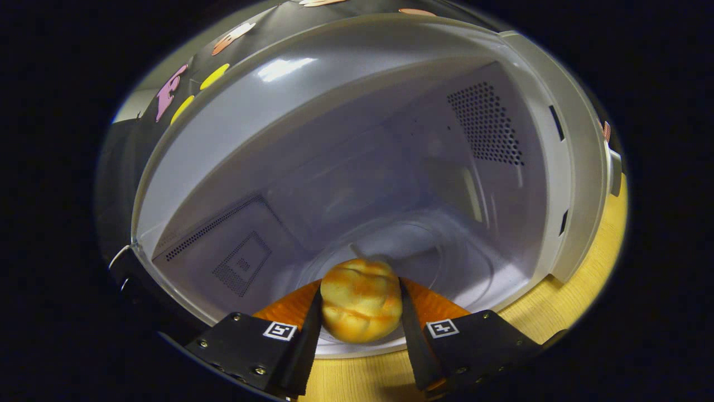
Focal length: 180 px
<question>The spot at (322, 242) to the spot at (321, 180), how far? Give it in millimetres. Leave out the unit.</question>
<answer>139</answer>
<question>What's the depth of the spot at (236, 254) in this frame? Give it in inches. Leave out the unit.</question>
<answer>7.9</answer>
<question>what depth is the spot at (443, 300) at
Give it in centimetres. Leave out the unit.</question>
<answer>9.1</answer>
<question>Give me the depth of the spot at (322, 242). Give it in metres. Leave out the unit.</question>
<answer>0.347</answer>
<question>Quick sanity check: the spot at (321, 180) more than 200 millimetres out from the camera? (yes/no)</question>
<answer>Yes.</answer>
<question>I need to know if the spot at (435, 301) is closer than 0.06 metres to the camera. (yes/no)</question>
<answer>No.</answer>
